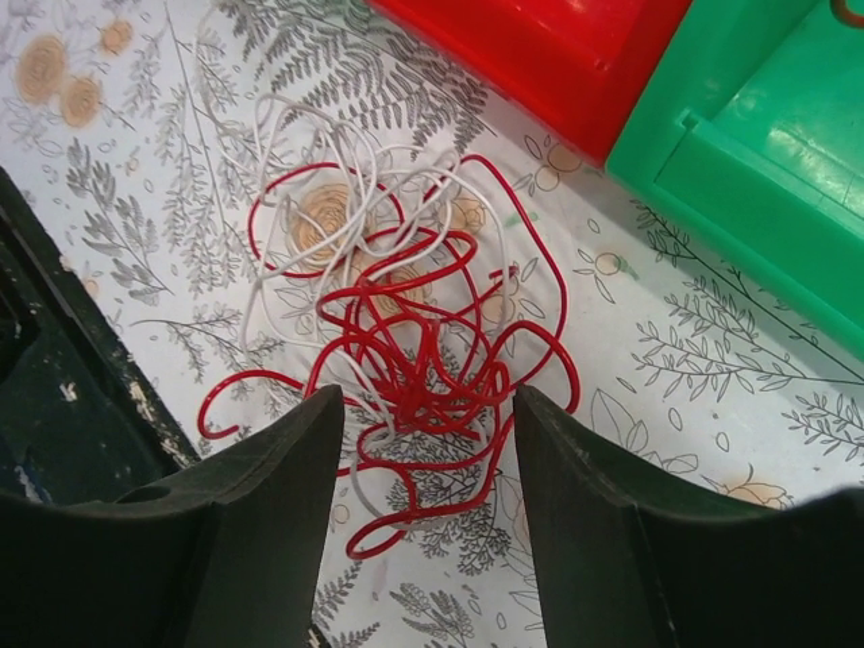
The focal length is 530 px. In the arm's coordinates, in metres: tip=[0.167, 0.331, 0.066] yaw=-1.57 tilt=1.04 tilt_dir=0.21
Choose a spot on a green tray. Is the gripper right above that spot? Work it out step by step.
Green tray: at (739, 145)
Going straight down, the gripper lands at: (467, 398)
Error right in the picture ≈ 0.083 m
Error up in the picture ≈ 0.065 m
Picture right, in the arm's axes = (cos(yaw), sin(yaw)) = (cos(-1.57), sin(-1.57)) = (0.001, -1.000)
Picture up, in the arm's axes = (-sin(yaw), cos(yaw)) = (1.000, 0.001)
Move = error right · picture right + error up · picture up = 0.083 · (0.001, -1.000) + 0.065 · (1.000, 0.001) = (0.065, -0.083) m
Goal = tip + move = (0.167, 0.331) + (0.065, -0.083) = (0.232, 0.248) m
Distance to move = √(0.065² + (-0.083)²) = 0.105 m
Lined up (within 0.02 m)? 0.105 ≥ 0.02, so no
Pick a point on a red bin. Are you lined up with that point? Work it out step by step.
Red bin: at (574, 61)
Going straight down, the gripper lands at: (467, 398)
Error right in the picture ≈ 0.043 m
Error up in the picture ≈ 0.096 m
Picture right, in the arm's axes = (cos(yaw), sin(yaw)) = (cos(-1.57), sin(-1.57)) = (0.001, -1.000)
Picture up, in the arm's axes = (-sin(yaw), cos(yaw)) = (1.000, 0.001)
Move = error right · picture right + error up · picture up = 0.043 · (0.001, -1.000) + 0.096 · (1.000, 0.001) = (0.096, -0.043) m
Goal = tip + move = (0.167, 0.331) + (0.096, -0.043) = (0.263, 0.288) m
Distance to move = √(0.096² + (-0.043)²) = 0.105 m
Lined up (within 0.02 m)? 0.105 ≥ 0.02, so no
